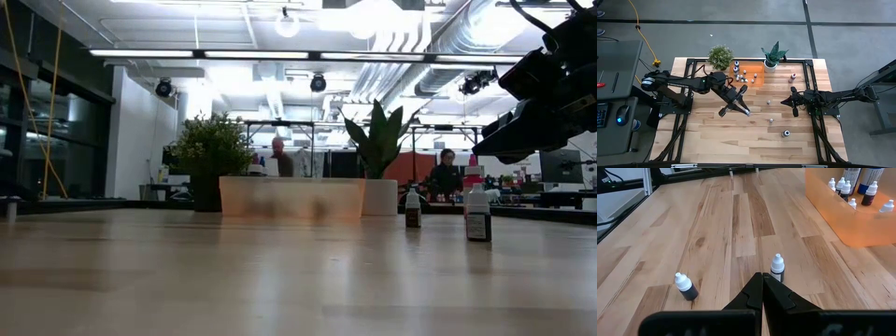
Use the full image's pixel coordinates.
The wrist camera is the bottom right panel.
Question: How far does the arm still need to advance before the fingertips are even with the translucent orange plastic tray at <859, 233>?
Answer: 136 millimetres

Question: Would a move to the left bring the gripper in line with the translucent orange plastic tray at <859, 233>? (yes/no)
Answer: No

